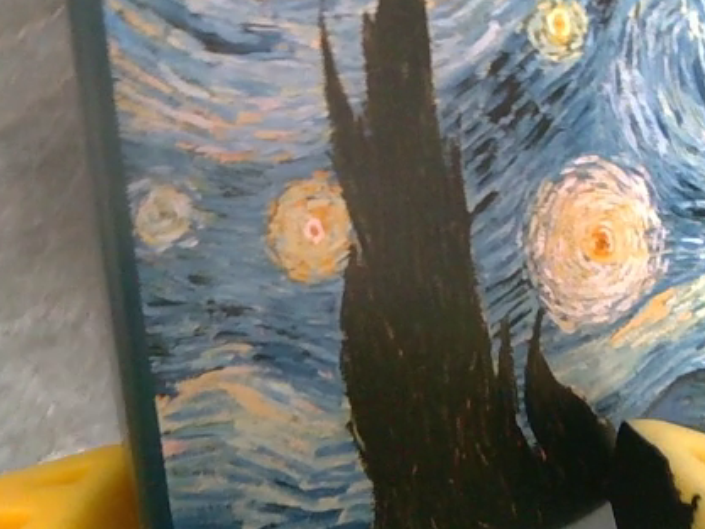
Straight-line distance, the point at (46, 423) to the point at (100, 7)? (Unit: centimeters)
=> ~10.2 centimeters
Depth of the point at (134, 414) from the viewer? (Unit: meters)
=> ~0.069 meters
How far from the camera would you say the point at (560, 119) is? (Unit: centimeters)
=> ~8.1 centimeters
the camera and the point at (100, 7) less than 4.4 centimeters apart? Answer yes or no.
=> no
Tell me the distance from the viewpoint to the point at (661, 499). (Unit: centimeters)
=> ~7.8 centimeters
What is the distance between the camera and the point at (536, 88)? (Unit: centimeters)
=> ~7.9 centimeters
